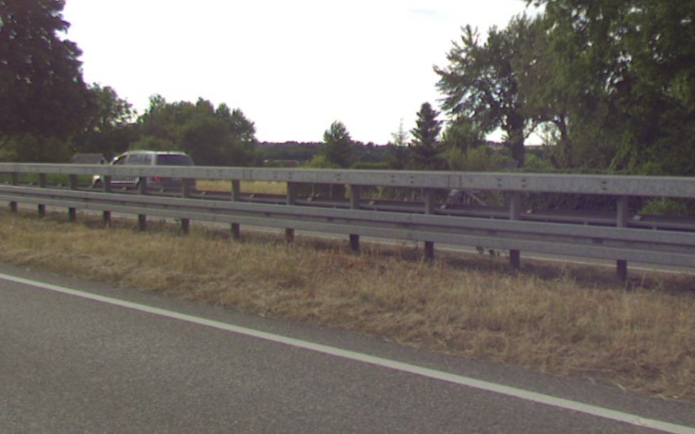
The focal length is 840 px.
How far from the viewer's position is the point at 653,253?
305 inches

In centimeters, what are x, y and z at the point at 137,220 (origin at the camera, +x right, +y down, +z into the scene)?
(-362, 2, 1525)

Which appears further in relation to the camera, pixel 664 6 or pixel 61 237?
pixel 664 6

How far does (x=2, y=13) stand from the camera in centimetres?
4909

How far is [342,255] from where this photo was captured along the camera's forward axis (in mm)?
10034

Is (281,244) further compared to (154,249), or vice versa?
(281,244)

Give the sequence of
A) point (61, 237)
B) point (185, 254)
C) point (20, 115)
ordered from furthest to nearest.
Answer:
1. point (20, 115)
2. point (61, 237)
3. point (185, 254)

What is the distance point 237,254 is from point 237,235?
230 centimetres

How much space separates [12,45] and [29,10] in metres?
2.29

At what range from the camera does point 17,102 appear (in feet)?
157

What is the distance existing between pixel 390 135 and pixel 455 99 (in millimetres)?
35659

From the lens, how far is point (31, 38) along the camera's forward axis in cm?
5068

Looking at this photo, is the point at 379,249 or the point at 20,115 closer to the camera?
the point at 379,249

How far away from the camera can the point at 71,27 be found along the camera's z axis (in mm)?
53625

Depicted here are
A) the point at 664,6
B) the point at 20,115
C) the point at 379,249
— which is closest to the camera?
the point at 379,249

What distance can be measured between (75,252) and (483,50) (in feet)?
199

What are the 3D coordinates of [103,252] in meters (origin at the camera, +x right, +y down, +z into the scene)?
(-3.14, 0.42, 11.47)

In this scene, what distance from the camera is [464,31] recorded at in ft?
239

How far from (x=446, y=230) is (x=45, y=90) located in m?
44.9

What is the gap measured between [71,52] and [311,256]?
46826mm

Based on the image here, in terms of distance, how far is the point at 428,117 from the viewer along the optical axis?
3659cm

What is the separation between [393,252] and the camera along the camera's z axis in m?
11.3

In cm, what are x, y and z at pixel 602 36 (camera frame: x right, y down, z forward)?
(618, -422, 1956)
